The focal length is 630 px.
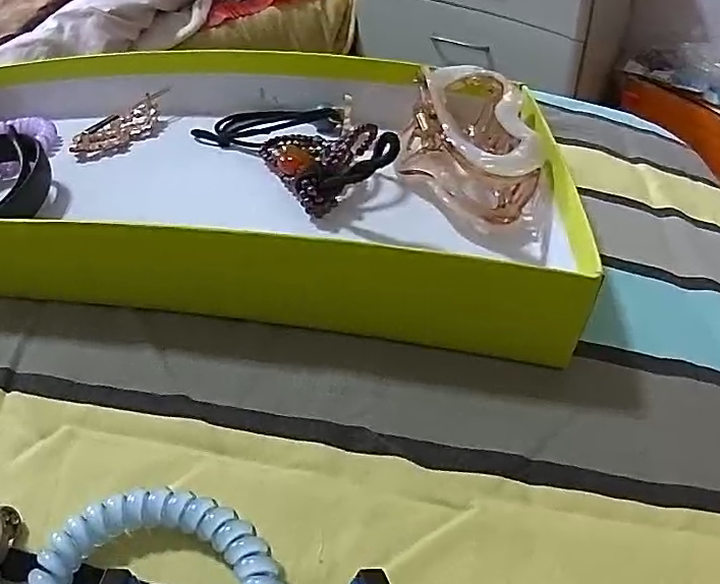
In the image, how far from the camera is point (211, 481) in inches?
5.37

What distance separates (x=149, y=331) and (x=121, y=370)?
0.055 ft

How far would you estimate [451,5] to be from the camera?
93.0cm

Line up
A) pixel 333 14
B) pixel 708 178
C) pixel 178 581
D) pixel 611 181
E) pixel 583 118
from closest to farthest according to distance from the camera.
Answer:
pixel 178 581 → pixel 611 181 → pixel 708 178 → pixel 583 118 → pixel 333 14

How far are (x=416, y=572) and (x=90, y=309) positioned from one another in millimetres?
123

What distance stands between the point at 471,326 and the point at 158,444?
0.291 ft

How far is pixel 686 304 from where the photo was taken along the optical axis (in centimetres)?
21.2

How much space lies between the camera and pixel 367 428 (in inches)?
6.04

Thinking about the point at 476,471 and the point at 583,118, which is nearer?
the point at 476,471

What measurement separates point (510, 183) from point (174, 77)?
0.170 m

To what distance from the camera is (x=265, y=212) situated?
224 millimetres

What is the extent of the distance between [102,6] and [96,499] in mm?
725

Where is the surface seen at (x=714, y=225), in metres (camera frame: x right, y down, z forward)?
(0.170, -0.040, 0.266)

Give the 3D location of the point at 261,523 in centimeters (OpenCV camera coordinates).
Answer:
(-2.1, 5.0, 12.9)

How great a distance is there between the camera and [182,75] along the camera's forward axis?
282 mm

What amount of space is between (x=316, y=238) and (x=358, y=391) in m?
0.041

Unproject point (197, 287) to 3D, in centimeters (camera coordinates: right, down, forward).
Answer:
(-4.5, -0.2, 17.1)

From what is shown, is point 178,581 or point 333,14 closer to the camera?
point 178,581

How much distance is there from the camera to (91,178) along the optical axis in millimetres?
237

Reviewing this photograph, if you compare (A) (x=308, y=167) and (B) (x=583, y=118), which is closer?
(A) (x=308, y=167)

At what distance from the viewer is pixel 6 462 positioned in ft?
0.439

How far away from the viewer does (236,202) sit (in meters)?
0.227

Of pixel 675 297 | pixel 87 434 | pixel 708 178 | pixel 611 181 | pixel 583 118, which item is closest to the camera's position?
pixel 87 434
